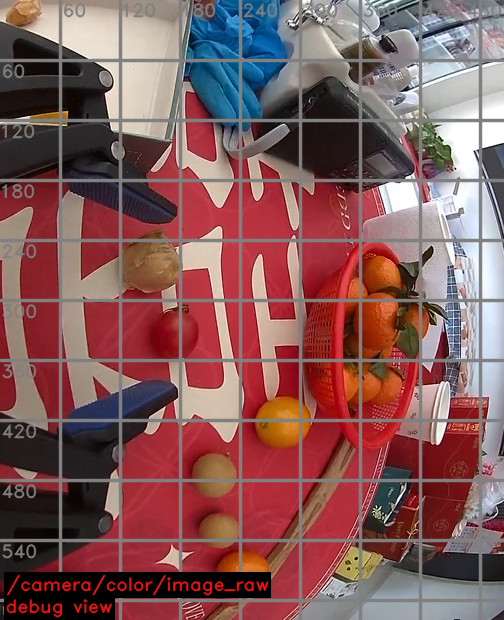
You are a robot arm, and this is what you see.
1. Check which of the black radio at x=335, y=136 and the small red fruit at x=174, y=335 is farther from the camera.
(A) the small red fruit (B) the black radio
(B) the black radio
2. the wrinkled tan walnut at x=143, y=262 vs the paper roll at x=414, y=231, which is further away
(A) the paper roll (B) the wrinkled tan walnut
(A) the paper roll
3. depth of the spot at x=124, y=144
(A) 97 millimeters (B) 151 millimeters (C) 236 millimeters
(A) 97 millimeters
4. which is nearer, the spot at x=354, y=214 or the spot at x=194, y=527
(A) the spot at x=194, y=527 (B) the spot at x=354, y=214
(A) the spot at x=194, y=527
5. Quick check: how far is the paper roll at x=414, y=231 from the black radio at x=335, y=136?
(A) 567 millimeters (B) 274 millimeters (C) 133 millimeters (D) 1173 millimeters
(C) 133 millimeters
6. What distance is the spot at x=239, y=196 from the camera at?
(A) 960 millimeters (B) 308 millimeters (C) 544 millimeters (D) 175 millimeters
(D) 175 millimeters
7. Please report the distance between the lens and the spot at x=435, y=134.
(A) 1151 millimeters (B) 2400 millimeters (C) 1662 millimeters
(A) 1151 millimeters
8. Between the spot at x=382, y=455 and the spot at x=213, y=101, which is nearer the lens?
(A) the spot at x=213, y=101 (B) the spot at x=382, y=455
(A) the spot at x=213, y=101
